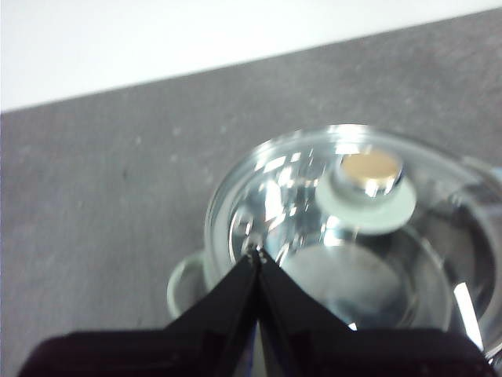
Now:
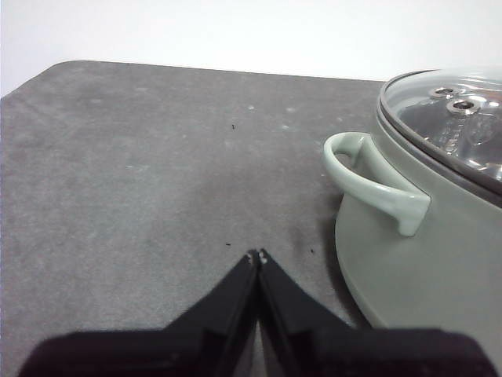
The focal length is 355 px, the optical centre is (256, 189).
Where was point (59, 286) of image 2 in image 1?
out of view
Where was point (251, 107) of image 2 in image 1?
[138, 139]
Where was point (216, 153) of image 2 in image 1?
[114, 216]
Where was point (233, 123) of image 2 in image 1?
[124, 169]
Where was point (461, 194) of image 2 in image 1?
hidden
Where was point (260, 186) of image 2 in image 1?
[159, 244]
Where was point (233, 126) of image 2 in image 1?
[124, 173]
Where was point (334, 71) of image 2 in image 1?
[213, 61]
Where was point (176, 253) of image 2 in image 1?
hidden
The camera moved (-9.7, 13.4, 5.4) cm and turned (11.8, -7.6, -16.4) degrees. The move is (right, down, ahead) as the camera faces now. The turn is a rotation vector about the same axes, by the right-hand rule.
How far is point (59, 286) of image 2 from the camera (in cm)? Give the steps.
Same point in image 1: out of view, so can't triangulate
Depth by eye ≈ 25.8 cm
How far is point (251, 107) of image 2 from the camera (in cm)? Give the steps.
Same point in image 1: (138, 139)
Lens distortion: small
Without the rotation = (138, 139) rotated by (-11.8, 7.6, 16.4) degrees = (197, 189)
Shift in y = 189 − 107 = 82 px
Pixels from centre = 189 − 189 = 0 px
Depth = (focal length × move down − pixels from centre × move ahead) / shift = (355 × 13.4 − 0 × 5.4) / 82 = (4757 − 0) / 82 = 4757 / 82 = 58.0 cm
